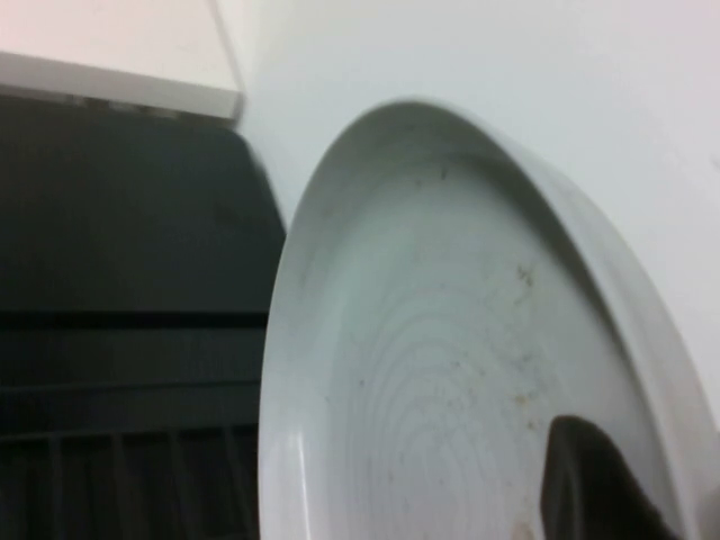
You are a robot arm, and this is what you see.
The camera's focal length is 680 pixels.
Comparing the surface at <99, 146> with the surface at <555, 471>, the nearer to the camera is the surface at <555, 471>.
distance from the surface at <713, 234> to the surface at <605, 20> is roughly 4.3 inches
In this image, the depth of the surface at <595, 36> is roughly 12.2 inches.
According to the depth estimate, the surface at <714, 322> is 10.4 inches from the camera.
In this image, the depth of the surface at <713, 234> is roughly 10.4 inches.
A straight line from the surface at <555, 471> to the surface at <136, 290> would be 15.6 inches long.
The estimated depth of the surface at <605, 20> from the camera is 12.1 inches.
